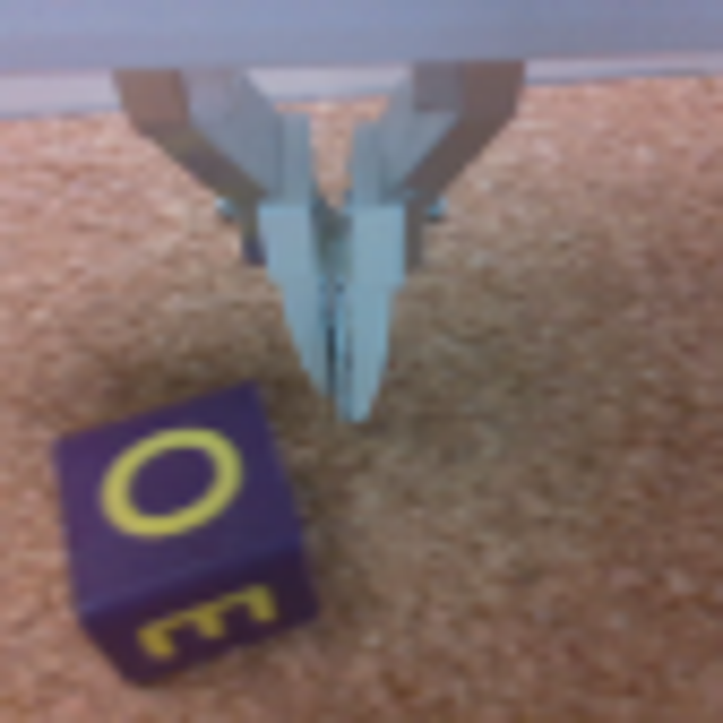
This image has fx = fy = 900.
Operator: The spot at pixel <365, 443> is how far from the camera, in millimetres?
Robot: about 185 millimetres
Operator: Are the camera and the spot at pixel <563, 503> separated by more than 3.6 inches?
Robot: yes
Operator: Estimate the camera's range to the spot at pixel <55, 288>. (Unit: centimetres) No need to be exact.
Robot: about 21 centimetres
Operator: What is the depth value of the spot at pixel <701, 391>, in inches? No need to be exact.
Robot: about 7 inches
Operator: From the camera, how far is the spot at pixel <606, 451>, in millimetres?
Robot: about 182 millimetres
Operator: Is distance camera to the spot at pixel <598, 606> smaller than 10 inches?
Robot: yes
